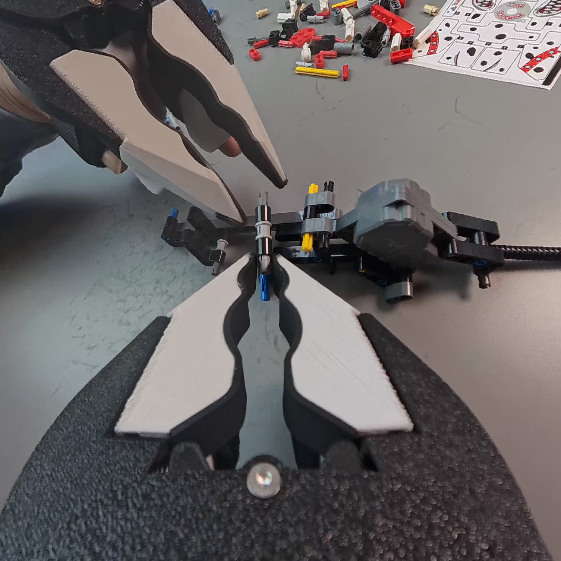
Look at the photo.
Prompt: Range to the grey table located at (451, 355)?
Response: approximately 15.3 cm

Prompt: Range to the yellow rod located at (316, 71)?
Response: approximately 26.0 cm

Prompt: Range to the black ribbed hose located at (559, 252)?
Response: approximately 15.7 cm

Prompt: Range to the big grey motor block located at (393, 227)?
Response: approximately 13.2 cm

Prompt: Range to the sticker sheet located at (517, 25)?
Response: approximately 24.5 cm

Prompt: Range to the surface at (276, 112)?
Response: approximately 25.5 cm

